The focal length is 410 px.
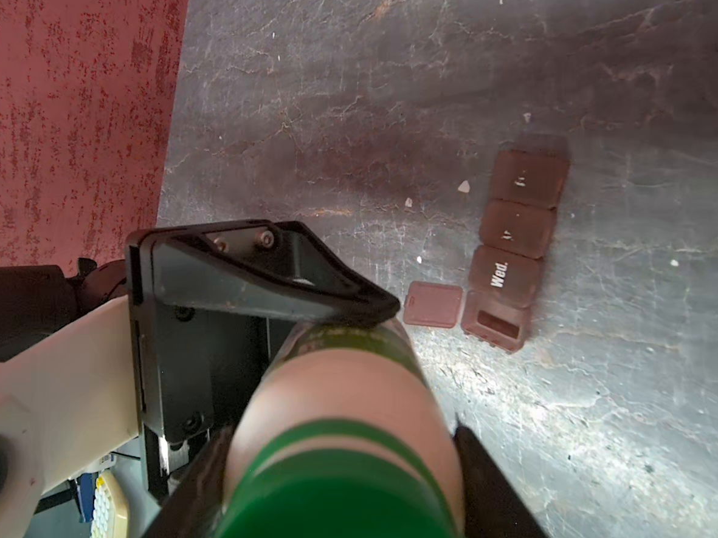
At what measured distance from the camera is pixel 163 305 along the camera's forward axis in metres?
0.144

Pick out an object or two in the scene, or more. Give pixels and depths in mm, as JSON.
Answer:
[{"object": "brown pill box", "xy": [516, 246], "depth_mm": 256}]

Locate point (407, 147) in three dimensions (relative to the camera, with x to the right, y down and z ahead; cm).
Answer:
(3.8, -9.4, 32.9)

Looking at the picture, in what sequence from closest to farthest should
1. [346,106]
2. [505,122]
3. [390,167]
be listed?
[505,122]
[390,167]
[346,106]

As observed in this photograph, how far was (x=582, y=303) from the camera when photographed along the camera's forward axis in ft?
0.840

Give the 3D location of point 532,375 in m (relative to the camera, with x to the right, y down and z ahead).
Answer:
(0.110, 0.062, 0.278)

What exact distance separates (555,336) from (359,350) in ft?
0.686

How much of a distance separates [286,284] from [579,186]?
205 millimetres

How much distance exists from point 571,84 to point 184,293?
24.8 centimetres

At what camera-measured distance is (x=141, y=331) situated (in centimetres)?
15.3

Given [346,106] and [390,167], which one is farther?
[346,106]

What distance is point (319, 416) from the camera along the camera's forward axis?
7.6cm

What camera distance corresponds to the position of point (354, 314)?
4.62 inches

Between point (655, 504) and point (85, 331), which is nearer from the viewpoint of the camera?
point (85, 331)

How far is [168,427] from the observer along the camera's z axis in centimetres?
15.3

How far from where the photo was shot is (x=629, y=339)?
24.2cm

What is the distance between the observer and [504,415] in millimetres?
292

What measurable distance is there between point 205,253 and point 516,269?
191 mm
